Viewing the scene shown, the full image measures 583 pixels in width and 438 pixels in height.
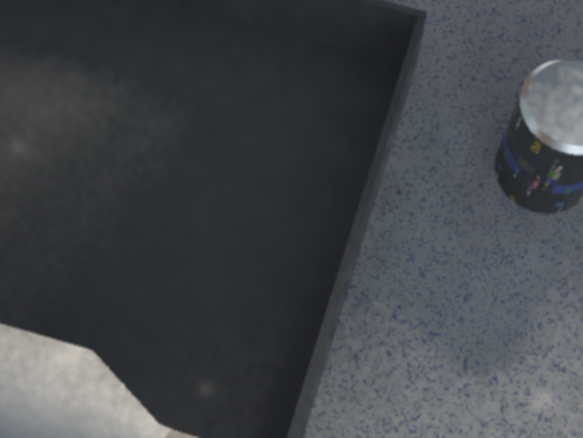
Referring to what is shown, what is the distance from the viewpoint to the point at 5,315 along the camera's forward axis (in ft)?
2.489

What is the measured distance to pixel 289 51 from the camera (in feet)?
2.762

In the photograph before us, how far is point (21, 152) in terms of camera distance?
0.808 meters

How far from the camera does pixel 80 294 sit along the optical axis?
76.4cm

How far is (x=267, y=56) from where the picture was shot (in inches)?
33.08
